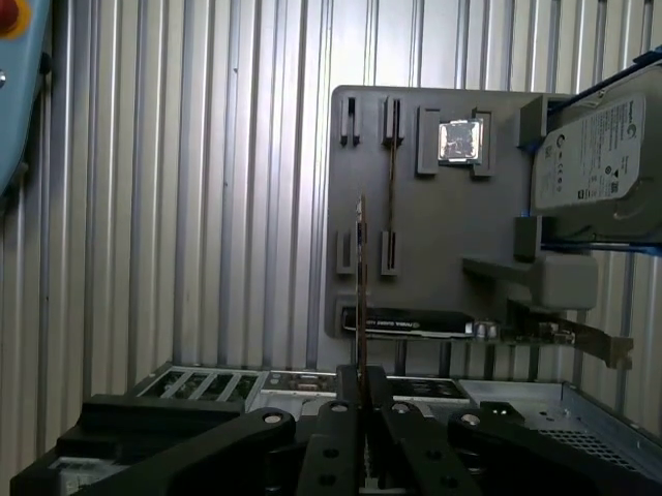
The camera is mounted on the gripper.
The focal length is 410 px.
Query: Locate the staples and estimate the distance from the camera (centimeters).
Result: staples not visible
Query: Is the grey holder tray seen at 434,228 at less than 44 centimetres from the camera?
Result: yes
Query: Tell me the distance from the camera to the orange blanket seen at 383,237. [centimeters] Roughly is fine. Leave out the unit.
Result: orange blanket not found
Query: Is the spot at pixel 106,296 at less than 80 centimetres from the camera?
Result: yes
